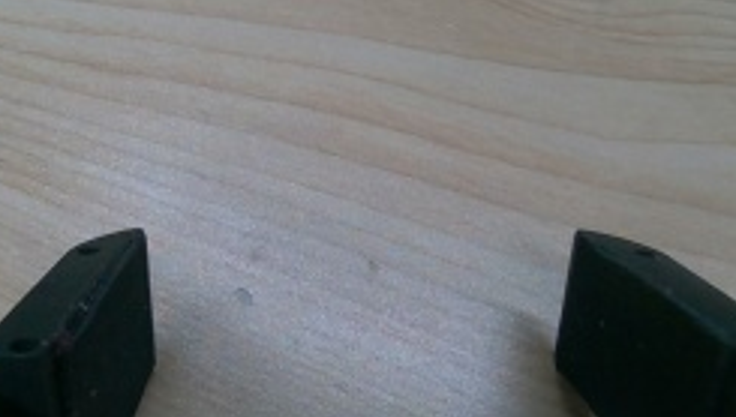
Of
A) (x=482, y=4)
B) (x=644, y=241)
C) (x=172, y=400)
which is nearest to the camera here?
(x=172, y=400)

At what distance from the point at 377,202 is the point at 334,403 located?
0.04m

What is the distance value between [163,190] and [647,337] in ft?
0.27

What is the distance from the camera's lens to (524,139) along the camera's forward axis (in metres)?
0.13

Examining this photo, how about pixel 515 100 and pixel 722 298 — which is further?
pixel 515 100

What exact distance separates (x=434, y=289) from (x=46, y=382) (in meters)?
0.07

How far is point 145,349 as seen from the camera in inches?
3.62

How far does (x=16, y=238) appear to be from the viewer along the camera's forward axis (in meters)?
0.11

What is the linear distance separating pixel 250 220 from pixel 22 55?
0.07 meters

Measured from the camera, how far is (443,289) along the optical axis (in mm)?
112

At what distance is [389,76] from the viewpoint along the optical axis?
0.450 feet

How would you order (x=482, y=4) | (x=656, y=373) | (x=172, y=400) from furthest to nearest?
(x=482, y=4)
(x=172, y=400)
(x=656, y=373)

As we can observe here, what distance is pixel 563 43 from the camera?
0.15 m

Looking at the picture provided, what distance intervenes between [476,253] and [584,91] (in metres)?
0.05

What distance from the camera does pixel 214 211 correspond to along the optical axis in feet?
0.38

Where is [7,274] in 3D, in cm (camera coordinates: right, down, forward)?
(-6.2, 1.1, 10.6)

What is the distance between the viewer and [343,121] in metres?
0.13

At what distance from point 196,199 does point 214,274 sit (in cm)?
1.6

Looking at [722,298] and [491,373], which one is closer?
[722,298]

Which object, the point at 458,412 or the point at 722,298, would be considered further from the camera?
the point at 458,412

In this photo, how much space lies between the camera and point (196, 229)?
4.49 inches

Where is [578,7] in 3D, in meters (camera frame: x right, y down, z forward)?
(0.046, -0.044, 0.152)

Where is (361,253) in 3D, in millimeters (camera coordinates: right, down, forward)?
(-1, 8, 114)
